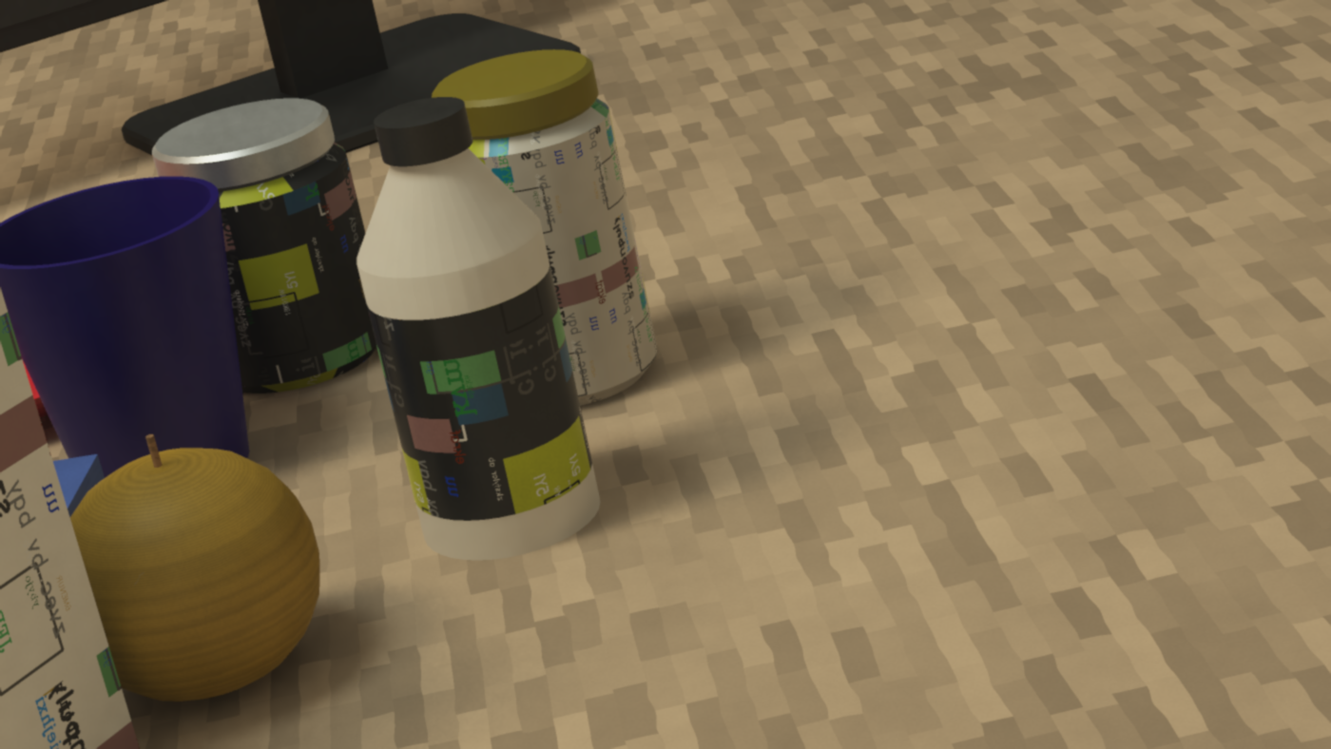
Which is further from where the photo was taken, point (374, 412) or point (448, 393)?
point (374, 412)

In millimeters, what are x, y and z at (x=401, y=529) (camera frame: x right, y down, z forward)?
(-92, 54, 914)

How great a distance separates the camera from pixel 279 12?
140.4 centimetres

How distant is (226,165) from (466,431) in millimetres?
212

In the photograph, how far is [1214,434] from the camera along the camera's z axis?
86.5 centimetres

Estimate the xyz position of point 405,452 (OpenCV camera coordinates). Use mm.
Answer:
(-87, 26, 884)

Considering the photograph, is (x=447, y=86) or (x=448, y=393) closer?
(x=448, y=393)

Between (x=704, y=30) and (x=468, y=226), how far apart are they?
2.019 feet

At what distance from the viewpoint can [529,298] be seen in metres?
0.855

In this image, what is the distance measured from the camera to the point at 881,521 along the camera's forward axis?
2.794ft

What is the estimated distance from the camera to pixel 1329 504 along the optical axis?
0.807m

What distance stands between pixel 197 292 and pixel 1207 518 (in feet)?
1.217

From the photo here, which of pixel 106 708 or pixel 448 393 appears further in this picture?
pixel 448 393

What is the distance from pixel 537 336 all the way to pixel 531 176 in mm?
104

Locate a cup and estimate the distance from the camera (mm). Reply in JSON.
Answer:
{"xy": [127, 317], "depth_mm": 935}

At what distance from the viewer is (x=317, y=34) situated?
55.85 inches

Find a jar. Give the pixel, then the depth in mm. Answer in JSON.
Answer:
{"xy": [282, 237], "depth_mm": 1026}

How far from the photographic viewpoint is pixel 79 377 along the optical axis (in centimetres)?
94.7

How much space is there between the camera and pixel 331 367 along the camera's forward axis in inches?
41.35
